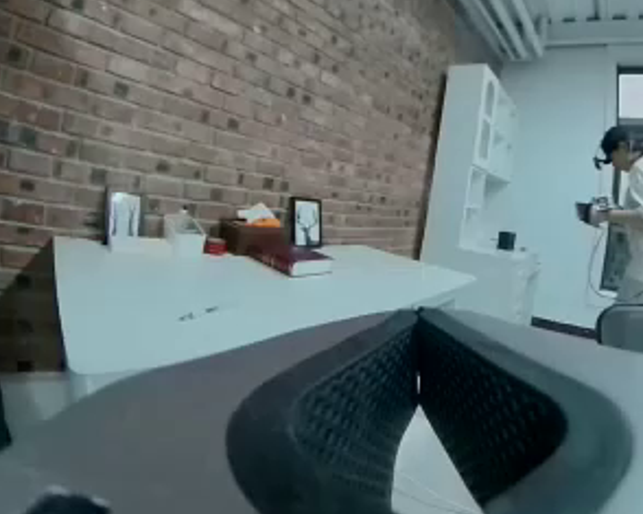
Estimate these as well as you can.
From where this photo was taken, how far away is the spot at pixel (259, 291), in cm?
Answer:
about 81.7 cm
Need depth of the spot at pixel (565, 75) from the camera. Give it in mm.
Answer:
about 2105 mm
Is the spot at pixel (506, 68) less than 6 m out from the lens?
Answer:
yes
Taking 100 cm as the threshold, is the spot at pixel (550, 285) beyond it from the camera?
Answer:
yes
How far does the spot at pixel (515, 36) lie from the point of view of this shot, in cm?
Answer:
about 192.9 cm
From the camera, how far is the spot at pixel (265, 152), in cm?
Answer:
about 118.7 cm
